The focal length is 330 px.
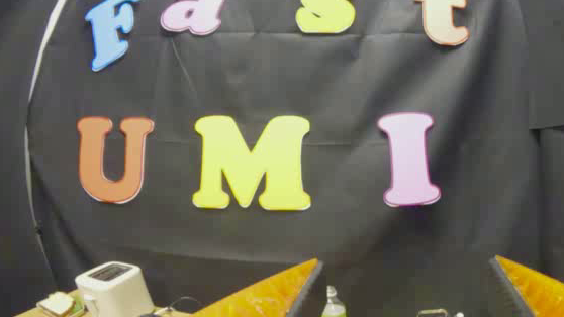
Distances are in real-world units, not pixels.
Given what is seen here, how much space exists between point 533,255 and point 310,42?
114.3cm

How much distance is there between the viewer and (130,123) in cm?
106.7

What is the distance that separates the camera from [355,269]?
3.082 ft

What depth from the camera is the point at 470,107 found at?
948 millimetres

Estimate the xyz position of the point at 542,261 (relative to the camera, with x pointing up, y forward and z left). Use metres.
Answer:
(-0.431, 0.787, -0.827)

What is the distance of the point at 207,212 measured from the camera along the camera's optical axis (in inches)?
39.71

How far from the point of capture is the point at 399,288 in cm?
91.6

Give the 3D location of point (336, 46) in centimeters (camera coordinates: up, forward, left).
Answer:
(42.9, 104.1, -16.5)

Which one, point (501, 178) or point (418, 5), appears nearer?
point (501, 178)

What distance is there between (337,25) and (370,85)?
0.938ft

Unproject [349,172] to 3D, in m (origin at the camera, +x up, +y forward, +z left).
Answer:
(-0.048, 0.981, -0.204)

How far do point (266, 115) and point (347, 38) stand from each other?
1.334 ft

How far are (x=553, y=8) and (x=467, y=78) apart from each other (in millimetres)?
432

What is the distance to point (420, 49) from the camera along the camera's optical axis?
0.99 m

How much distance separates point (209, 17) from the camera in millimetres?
1090

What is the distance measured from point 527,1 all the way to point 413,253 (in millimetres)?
1154

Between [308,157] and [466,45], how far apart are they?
71.5cm

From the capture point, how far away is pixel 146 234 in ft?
3.33

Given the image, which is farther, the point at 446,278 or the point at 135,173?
the point at 135,173

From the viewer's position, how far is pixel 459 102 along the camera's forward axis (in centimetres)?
93.2

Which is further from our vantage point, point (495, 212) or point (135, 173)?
point (135, 173)
